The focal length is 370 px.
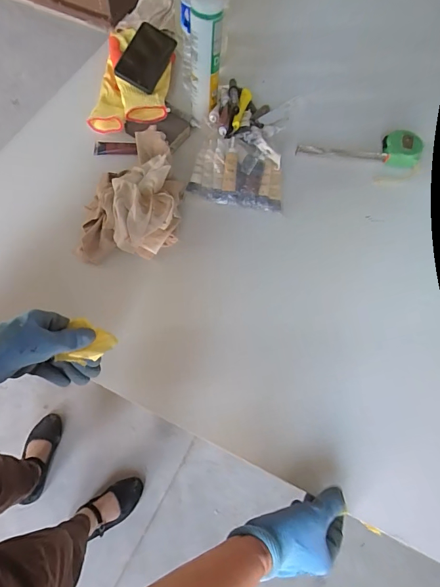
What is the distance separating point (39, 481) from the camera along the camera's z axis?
3.538 feet

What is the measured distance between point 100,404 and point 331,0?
1.334m

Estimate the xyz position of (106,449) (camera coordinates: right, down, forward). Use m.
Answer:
(-0.365, 0.503, 1.203)

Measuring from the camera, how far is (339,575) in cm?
119.4

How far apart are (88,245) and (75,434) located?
882 millimetres

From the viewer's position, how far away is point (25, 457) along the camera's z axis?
112.1 centimetres

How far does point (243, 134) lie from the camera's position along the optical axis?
0.633 metres

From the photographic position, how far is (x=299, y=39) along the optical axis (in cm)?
87.4

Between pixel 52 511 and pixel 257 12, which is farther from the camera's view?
pixel 52 511

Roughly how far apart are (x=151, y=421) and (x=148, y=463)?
0.413ft

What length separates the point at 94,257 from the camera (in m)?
0.584

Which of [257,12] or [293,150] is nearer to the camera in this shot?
[293,150]

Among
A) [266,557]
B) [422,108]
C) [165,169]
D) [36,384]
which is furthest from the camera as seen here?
[36,384]

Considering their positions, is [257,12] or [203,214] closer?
[203,214]

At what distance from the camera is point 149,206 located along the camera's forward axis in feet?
1.901

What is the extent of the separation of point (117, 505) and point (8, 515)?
33.0cm

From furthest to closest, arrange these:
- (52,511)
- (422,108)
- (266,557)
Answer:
(52,511) > (422,108) > (266,557)

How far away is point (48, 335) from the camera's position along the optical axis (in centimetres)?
41.3

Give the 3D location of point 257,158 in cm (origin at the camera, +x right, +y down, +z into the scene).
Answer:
(6.3, -22.4, 62.1)

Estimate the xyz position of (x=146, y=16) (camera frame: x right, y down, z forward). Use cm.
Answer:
(-16.4, -61.8, 83.1)

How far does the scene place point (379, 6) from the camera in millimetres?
914

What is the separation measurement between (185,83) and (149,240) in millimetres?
388

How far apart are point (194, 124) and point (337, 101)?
1.073ft
